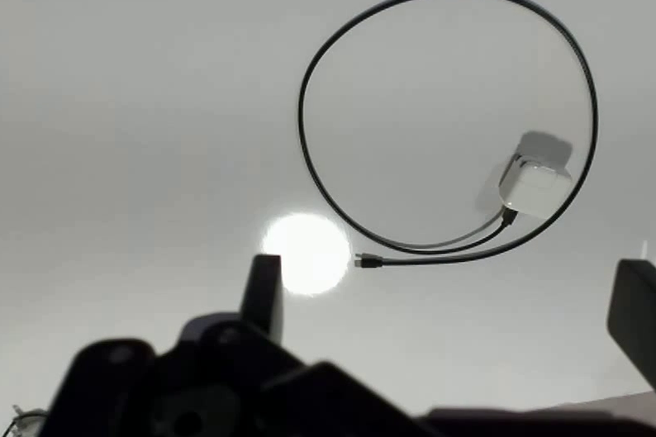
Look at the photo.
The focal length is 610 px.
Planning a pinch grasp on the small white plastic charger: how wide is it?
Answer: Approximately 0.054 m
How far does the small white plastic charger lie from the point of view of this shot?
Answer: Approximately 0.505 m
